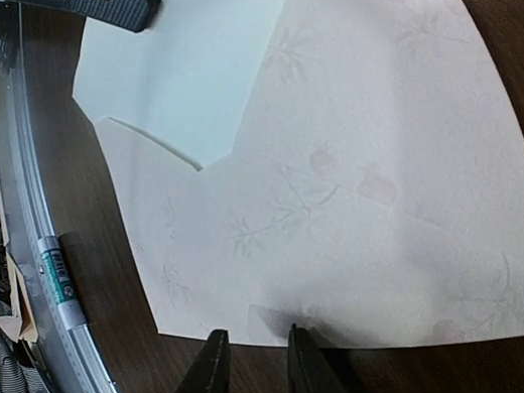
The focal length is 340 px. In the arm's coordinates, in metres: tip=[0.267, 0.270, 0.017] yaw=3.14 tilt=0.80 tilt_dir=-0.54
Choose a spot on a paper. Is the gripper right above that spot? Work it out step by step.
Paper: pixel (371, 215)
Where the gripper would land: (278, 333)
Error right in the picture ≈ 0.030 m
Error up in the picture ≈ 0.042 m
Picture right, in the arm's axes = (cos(yaw), sin(yaw)) = (cos(3.14), sin(3.14)) = (-1.000, 0.002)
Picture up, in the arm's axes = (-sin(yaw), cos(yaw)) = (-0.002, -1.000)
Move = error right × picture right + error up × picture up = 0.030 × (-1.000, 0.002) + 0.042 × (-0.002, -1.000) = (-0.030, -0.042) m
New position = tip + move = (0.267, 0.270) + (-0.030, -0.042) = (0.237, 0.228) m
Distance to move = √((-0.030)² + (-0.042)²) = 0.052 m
Lined up (within 0.02 m)? 0.052 ≥ 0.02, so no
